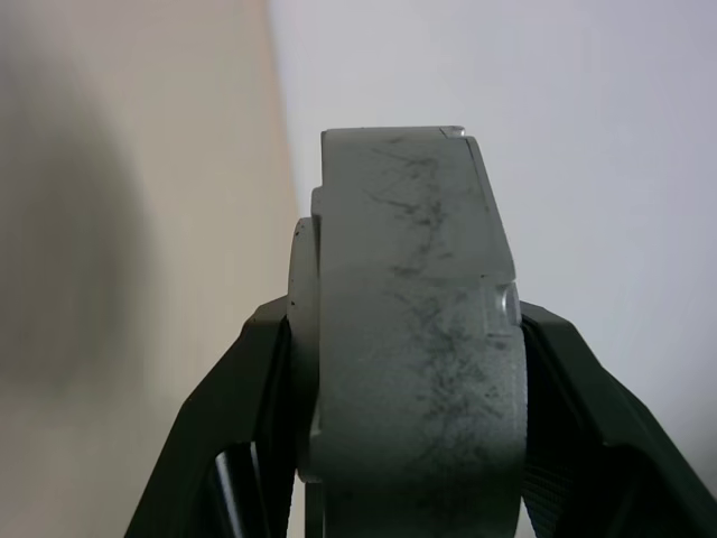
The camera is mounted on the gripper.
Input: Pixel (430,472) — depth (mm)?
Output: About 62 mm from the camera.
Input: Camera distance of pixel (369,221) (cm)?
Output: Maybe 7.6 cm.
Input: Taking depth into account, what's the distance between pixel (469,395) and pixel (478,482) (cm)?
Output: Roughly 1.3 cm in a straight line.
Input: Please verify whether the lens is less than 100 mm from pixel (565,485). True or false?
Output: True
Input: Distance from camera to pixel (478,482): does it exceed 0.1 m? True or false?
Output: False
